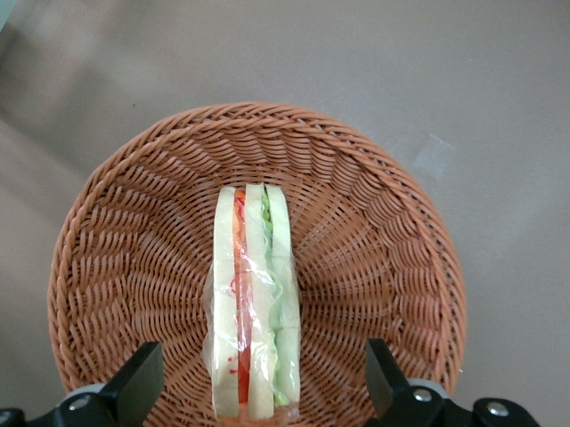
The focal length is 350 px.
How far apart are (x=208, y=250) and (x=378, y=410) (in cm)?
18.7

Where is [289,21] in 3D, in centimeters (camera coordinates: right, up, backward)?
(0.1, 16.1, -28.1)

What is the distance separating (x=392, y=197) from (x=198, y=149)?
14.2cm

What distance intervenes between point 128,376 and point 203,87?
23.9 cm

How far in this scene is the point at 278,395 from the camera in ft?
0.56

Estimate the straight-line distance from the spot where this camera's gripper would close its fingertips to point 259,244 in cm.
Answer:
6.8

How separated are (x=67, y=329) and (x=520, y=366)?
1.166 ft

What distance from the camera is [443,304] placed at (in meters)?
0.23

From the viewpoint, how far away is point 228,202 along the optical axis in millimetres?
239

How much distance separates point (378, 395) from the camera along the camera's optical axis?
0.12 m

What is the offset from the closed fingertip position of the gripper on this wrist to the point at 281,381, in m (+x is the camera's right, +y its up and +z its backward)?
(0.009, -0.030, -0.010)

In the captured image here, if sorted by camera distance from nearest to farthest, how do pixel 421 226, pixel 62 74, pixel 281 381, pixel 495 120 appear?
1. pixel 281 381
2. pixel 421 226
3. pixel 495 120
4. pixel 62 74

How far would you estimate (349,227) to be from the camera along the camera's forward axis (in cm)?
27.3

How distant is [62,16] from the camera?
29.6 centimetres

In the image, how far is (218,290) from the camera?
201 mm

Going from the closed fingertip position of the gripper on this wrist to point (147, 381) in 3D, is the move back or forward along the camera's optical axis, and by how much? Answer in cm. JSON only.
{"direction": "back", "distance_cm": 3.4}

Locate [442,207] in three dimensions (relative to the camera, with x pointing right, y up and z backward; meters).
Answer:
(0.125, 0.009, -0.279)

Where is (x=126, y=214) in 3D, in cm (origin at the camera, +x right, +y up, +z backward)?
(-12.5, 0.3, -26.6)

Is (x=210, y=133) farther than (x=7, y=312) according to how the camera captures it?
No

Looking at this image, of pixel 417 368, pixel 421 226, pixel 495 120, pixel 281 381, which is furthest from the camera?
pixel 495 120

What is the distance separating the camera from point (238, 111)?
23.1 cm

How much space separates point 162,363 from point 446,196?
0.783 ft

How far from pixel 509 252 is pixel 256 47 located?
10.47 inches

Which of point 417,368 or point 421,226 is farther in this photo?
point 417,368

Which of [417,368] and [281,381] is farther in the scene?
[417,368]

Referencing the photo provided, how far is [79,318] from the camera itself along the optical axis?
0.850ft

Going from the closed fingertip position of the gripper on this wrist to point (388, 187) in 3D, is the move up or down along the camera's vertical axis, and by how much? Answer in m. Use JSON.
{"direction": "up", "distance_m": 0.073}
